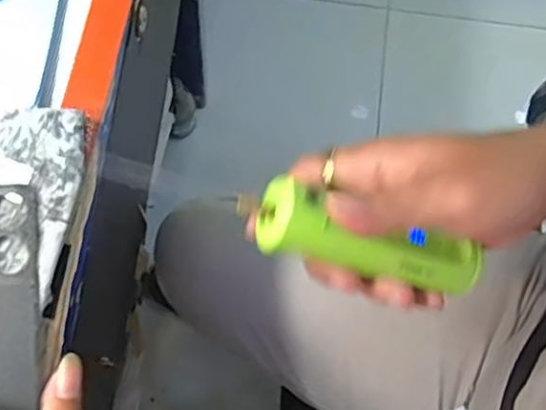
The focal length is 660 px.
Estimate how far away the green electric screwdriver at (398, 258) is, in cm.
33.0
